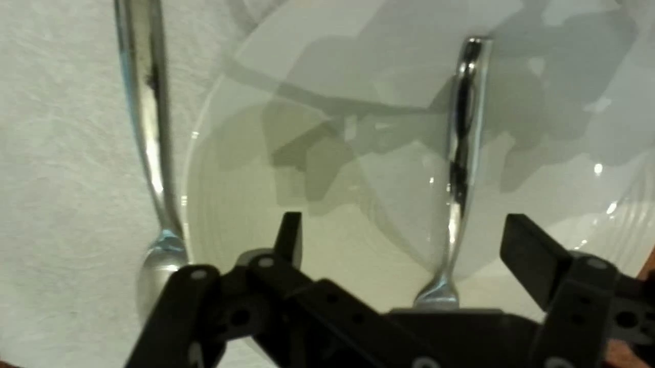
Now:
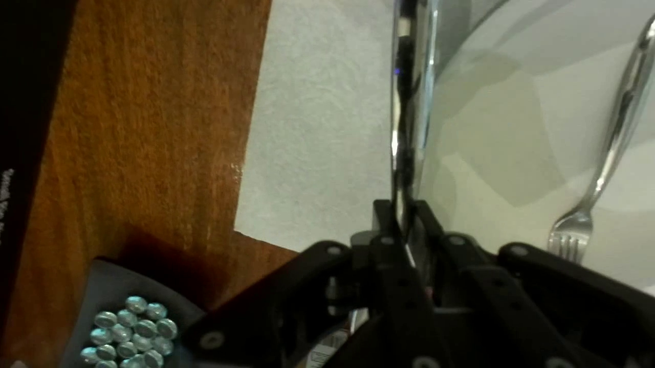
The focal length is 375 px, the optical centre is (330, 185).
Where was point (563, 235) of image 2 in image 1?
hidden
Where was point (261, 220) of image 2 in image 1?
[28, 343]
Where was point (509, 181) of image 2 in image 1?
[347, 256]
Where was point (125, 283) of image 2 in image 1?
out of view
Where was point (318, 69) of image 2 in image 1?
[50, 135]
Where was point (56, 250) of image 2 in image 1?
out of view
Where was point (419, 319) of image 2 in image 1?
on the gripper
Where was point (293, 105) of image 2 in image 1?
[27, 186]
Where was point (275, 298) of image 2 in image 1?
on the gripper
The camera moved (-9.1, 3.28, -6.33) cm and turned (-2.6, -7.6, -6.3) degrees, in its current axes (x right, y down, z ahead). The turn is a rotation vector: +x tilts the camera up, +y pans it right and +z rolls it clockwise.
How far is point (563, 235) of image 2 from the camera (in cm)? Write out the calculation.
Match in image 1: hidden, so can't triangulate
Estimated depth ≈ 26.1 cm
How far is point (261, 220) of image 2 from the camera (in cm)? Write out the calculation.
Match in image 1: (28, 343)
Lens distortion: small
Corrected for the turn = (28, 343) rotated by (2.6, 7.6, 6.3) degrees = (94, 282)
Shift in x = 94 − 261 = -167 px
Pixels from centre = 94 − 330 = -236 px
Depth = (focal length × move right − pixels from centre × move ahead) ÷ shift = (375 × (-9.1) − (-236) × (-6.33)) ÷ (-167) = (-3412.5 − 1493.88) ÷ (-167) = -4906.38 ÷ (-167) = 29.4 cm
